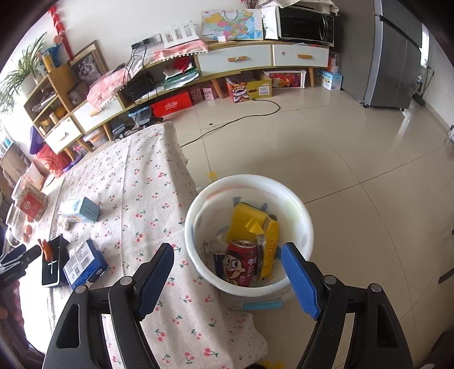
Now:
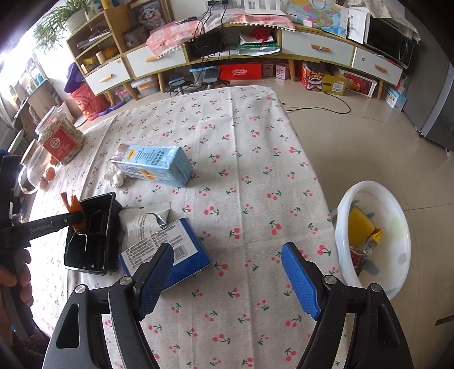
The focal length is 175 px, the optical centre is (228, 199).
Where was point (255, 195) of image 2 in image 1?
[129, 217]
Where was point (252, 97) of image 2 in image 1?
[144, 139]
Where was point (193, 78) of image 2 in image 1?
[134, 121]
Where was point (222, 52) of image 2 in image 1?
[151, 91]
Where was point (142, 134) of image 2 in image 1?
[78, 190]
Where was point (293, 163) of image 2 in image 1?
[159, 186]
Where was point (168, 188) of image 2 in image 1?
[90, 224]
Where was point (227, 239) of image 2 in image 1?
[114, 250]
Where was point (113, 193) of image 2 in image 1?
[61, 234]
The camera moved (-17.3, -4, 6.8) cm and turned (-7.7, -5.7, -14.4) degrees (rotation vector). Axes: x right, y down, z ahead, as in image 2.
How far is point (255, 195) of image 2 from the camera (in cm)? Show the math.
In image 1: (129, 217)
Lens distortion: too large to triangulate
Estimated depth ≈ 21.1 cm
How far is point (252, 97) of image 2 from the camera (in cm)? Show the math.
In image 1: (144, 139)
Lens distortion: too large to triangulate
Estimated depth ≈ 30.7 cm
